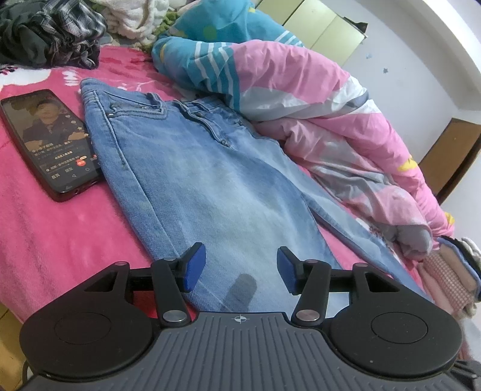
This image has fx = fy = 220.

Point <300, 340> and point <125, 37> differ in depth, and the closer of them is point <300, 340>.
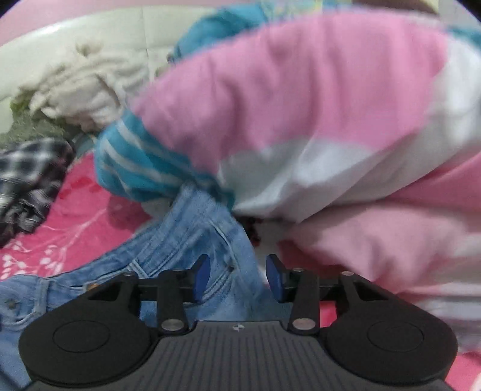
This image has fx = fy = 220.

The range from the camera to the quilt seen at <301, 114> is 14 cm.
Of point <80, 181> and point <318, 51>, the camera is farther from point <80, 181>.
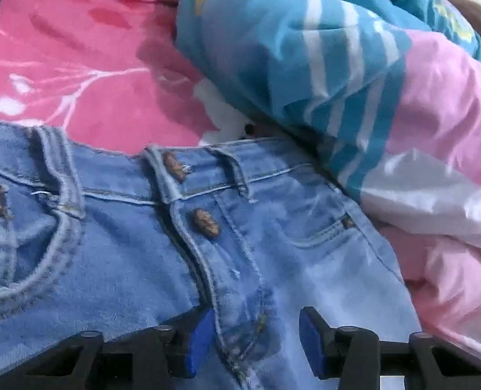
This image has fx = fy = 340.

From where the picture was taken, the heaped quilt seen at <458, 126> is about 23 cm away.
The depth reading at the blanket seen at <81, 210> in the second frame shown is 30 cm.
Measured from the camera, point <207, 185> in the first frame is 20 cm away.
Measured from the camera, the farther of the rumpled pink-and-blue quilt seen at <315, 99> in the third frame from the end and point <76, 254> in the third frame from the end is the rumpled pink-and-blue quilt seen at <315, 99> in the third frame from the end.
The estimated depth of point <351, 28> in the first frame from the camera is 142 cm.
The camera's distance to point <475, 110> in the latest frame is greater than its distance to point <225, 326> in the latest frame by 7 cm.
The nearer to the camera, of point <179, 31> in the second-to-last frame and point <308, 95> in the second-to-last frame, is point <308, 95> in the second-to-last frame.
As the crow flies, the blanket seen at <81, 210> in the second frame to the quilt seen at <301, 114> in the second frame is 35 cm.
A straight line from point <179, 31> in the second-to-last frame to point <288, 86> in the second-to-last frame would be 86 cm long.
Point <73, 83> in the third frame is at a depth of 18 cm.
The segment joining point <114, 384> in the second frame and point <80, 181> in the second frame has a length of 44 cm.
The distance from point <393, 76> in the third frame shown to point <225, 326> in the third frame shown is 19 cm.
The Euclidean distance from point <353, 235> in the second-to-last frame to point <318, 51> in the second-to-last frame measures 14 cm.
